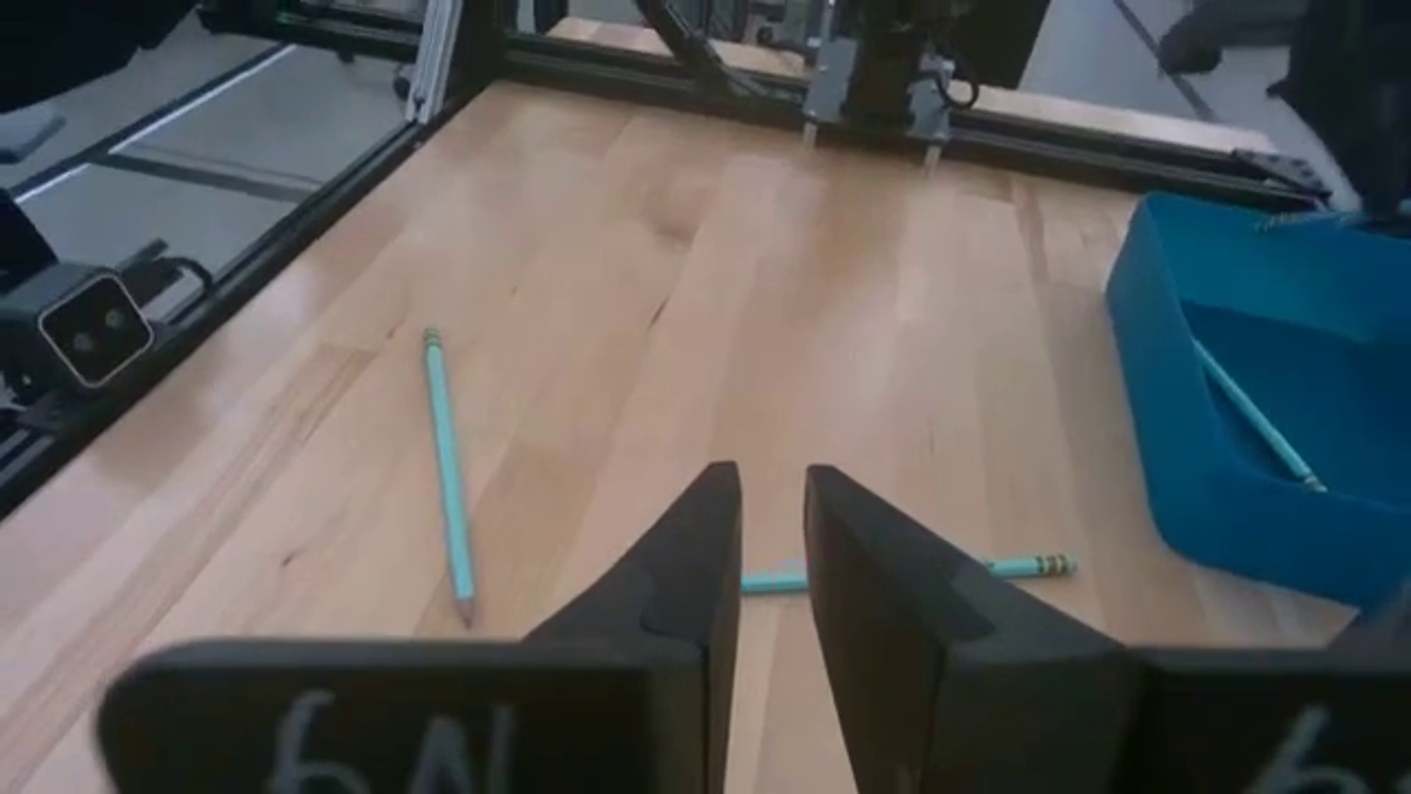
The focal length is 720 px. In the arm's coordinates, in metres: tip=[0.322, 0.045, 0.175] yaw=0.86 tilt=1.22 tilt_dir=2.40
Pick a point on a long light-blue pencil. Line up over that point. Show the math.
Long light-blue pencil: at (1290, 459)
Spot straight below the gripper: below the image
Gap right in the image ≈ 0.319 m
Gap up in the image ≈ 0.192 m
Image right, in the arm's axes = (cos(yaw), sin(yaw)) = (cos(0.86), sin(0.86)) = (0.652, 0.758)
Image up, in the arm's axes = (-sin(yaw), cos(yaw)) = (-0.758, 0.652)
Move = gap right · image right + gap up · image up = 0.319 · (0.652, 0.758) + 0.192 · (-0.758, 0.652) = (0.062, 0.367) m
Target = tip + move = (0.322, 0.045) + (0.062, 0.367) = (0.384, 0.412) m
Length of the move = √(0.062² + 0.367²) = 0.372 m
Lined up before the move (within 0.02 m)? 0.372 ≥ 0.02, so no
